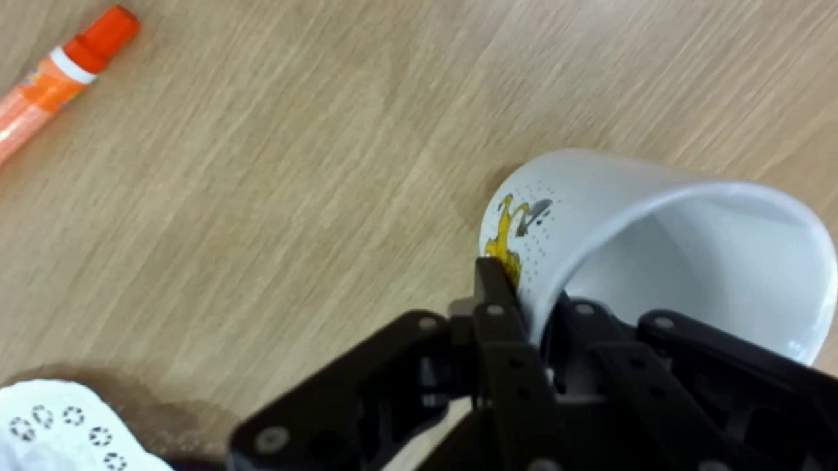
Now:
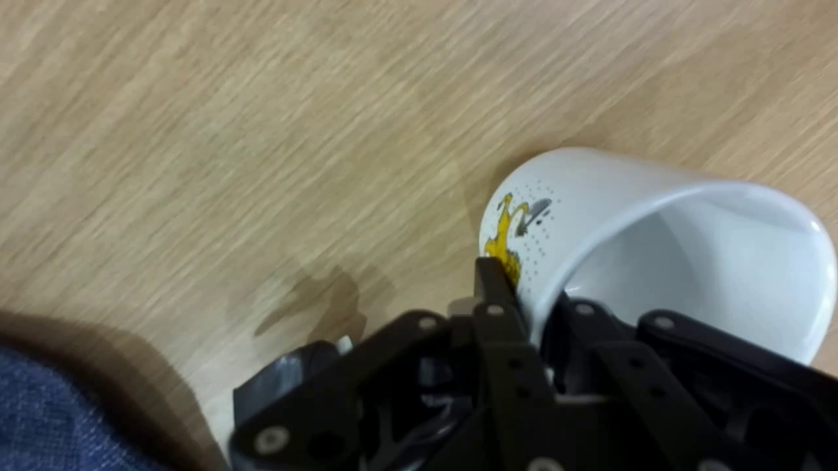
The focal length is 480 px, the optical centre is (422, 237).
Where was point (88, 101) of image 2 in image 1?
[321, 292]
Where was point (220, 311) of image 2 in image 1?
hidden
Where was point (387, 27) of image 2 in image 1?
hidden
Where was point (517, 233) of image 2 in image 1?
moved
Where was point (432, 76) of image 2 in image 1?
hidden
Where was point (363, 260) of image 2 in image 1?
hidden
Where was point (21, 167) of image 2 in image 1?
[277, 346]
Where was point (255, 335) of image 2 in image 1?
hidden
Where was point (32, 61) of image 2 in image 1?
[283, 272]
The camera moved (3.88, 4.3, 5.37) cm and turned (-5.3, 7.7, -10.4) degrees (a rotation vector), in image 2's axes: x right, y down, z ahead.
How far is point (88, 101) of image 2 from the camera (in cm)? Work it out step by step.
In image 1: (321, 292)
Lens distortion: small
Without the rotation = (321, 292) rotated by (5.3, -7.7, 10.4) degrees = (248, 223)
Disparity in x = 248 - 88 = 160 px
Pixels from centre = 248 - 422 = -174 px
Depth = (focal length * move right - pixels from centre * move ahead) / disparity = (480 * 3.88 - (-174) * 5.37) / 160 = (1862.4 - (-934.38)) / 160 = 2796.78 / 160 = 17.5 cm
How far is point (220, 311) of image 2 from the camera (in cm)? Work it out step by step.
In image 1: hidden, so can't triangulate
Depth ≈ 21.4 cm
